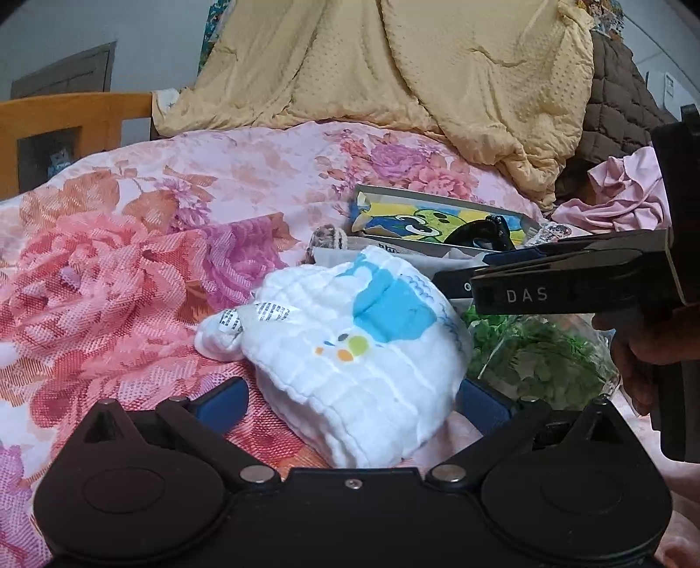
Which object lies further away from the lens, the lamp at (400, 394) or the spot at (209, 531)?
No lamp visible
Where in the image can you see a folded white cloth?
(362, 362)
